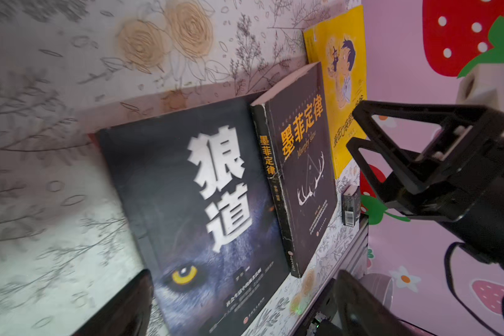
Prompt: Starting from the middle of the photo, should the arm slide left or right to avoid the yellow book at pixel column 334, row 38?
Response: left

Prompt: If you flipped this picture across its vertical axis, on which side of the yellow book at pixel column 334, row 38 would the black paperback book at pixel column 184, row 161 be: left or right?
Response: right

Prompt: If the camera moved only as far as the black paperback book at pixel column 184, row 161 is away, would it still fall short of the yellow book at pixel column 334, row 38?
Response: yes

